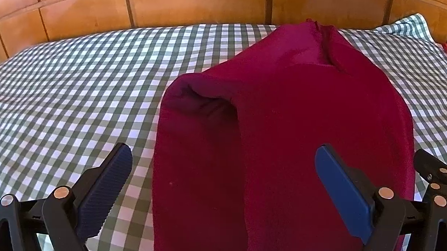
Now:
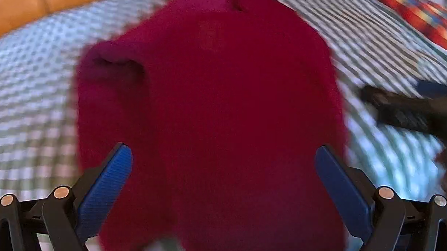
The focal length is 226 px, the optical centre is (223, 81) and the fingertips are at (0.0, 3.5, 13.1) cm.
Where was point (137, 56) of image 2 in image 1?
[229, 95]
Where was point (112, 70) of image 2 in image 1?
[199, 103]
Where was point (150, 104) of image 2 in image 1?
[235, 146]
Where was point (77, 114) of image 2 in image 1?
[155, 137]
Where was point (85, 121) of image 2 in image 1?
[163, 148]
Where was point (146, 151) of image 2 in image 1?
[224, 193]
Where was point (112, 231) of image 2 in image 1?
out of view
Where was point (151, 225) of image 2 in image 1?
out of view
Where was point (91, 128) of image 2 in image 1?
[169, 157]
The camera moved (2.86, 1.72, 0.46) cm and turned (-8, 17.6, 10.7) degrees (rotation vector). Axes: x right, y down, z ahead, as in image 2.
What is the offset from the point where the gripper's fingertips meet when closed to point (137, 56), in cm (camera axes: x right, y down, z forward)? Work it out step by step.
Same point in image 1: (229, 95)
Lens distortion: too large to triangulate
Depth ≈ 27.0 cm
Right of the camera ≈ -10.8 cm
Down from the camera ≈ -3.2 cm
From the fingertips = (right, down, depth) − fingertips = (-10.8, -3.2, 27.0) − (0.0, 3.5, 13.1) = (-10.8, -6.7, 13.9) cm
If I closed now, would that point be between the fingertips? no
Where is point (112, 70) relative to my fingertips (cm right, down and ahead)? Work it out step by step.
Same point in image 1: (199, 103)
Lens distortion: too large to triangulate
Depth ≈ 27.5 cm
Right of the camera ≈ -14.8 cm
Down from the camera ≈ -1.5 cm
From the fingertips = (right, down, depth) − fingertips = (-14.8, -1.5, 27.5) − (0.0, 3.5, 13.1) = (-14.8, -5.0, 14.4) cm
If I closed now, would that point be between the fingertips? no
